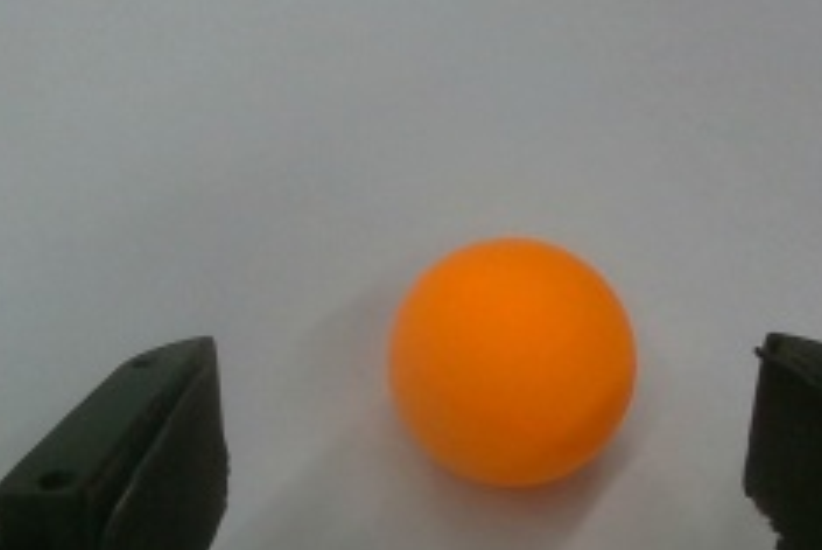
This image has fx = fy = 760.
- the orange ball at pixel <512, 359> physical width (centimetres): 3.7
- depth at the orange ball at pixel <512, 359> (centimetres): 10.8
